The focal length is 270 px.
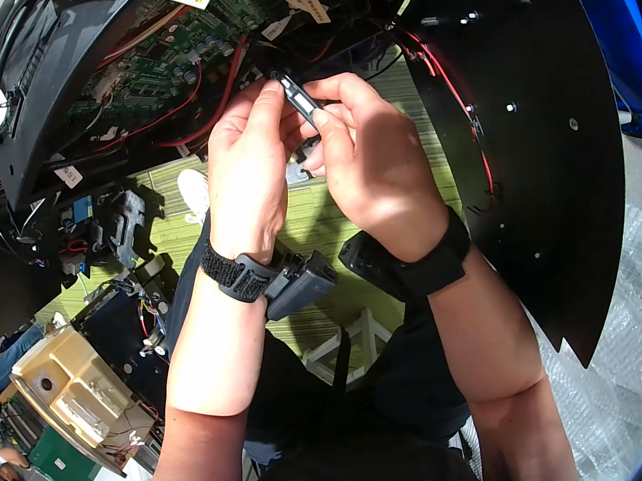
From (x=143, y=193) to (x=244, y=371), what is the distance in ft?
2.347

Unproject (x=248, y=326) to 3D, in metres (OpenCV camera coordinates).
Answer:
(-0.055, 0.067, 0.199)

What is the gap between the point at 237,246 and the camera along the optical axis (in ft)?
0.561

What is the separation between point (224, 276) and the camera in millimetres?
173

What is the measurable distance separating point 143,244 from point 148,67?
2.582ft

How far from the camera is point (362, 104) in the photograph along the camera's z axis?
147mm

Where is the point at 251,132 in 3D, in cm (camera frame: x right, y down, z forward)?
(-4.3, -6.9, 15.9)

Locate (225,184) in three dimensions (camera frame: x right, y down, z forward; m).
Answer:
(-0.059, -0.035, 0.161)

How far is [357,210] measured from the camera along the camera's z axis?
0.518 ft

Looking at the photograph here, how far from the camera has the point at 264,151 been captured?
6.28 inches

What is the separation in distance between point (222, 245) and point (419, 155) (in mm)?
136

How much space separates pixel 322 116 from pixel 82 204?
69.9cm

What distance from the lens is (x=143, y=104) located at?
170 mm

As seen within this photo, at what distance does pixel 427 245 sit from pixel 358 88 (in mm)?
104

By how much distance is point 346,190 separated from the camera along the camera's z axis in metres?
0.158

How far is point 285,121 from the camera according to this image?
0.218m

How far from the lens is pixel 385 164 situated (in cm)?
14.3
